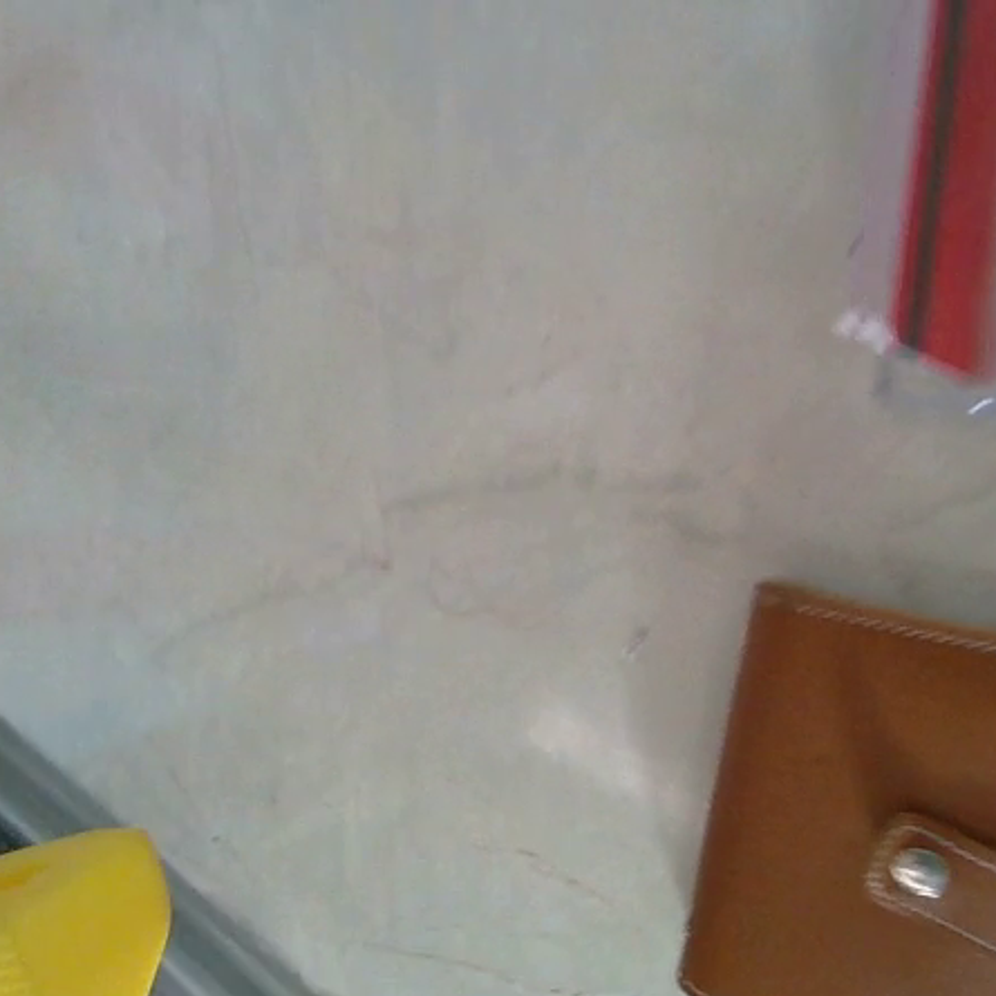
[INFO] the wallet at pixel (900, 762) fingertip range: 11.8 centimeters.
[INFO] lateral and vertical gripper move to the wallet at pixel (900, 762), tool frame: Right 6.6 centimeters; down 5.4 centimeters.
